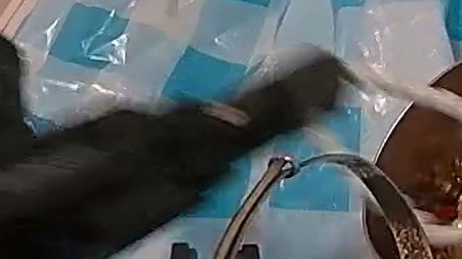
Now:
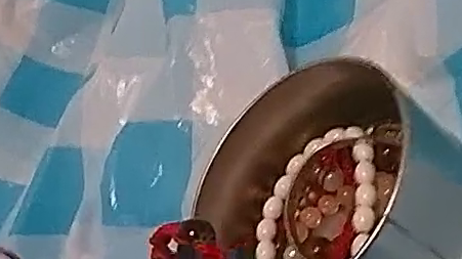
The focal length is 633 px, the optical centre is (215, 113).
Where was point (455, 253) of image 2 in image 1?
out of view
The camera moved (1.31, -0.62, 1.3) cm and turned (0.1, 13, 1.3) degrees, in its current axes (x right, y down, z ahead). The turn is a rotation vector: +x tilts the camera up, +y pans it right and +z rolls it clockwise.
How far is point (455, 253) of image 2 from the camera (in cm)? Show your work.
In image 1: out of view, so can't triangulate
Estimated depth ≈ 19.1 cm
